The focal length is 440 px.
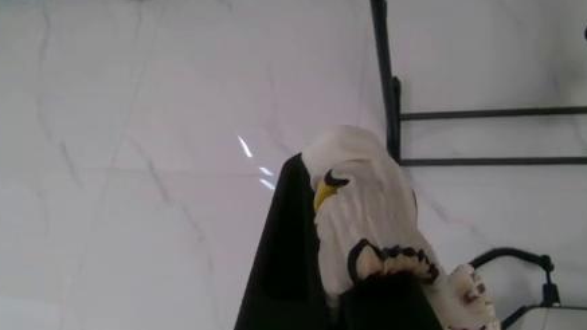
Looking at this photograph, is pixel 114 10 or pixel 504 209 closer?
pixel 504 209

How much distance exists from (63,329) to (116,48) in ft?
3.329

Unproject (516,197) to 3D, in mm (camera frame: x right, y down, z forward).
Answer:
(550, 82, 1093)

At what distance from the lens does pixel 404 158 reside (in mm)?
1186

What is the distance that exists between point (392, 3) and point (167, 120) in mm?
828

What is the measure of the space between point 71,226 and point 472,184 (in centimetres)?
119.7

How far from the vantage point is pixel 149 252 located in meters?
1.263

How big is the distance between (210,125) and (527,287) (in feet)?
3.222

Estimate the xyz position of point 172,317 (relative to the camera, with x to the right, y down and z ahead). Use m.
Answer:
(-0.328, 0.415, 1.166)

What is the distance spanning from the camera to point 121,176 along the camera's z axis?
1399mm

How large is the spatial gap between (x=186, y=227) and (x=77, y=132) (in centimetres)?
60.1

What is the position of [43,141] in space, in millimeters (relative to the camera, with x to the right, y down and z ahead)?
(-903, -85, 1545)

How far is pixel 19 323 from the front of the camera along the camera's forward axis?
49.81 inches

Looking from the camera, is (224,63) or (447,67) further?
(224,63)

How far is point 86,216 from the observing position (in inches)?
53.80

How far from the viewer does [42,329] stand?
124.2 cm

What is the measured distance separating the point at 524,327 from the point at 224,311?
70.3cm

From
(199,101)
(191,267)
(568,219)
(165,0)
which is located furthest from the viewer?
(165,0)

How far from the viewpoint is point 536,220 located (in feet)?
3.487

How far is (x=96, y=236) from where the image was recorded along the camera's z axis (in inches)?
52.28

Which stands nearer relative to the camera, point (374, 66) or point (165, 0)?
point (374, 66)

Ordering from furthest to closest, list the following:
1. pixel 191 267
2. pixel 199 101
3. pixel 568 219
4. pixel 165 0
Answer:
pixel 165 0, pixel 199 101, pixel 191 267, pixel 568 219

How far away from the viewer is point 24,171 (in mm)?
1508
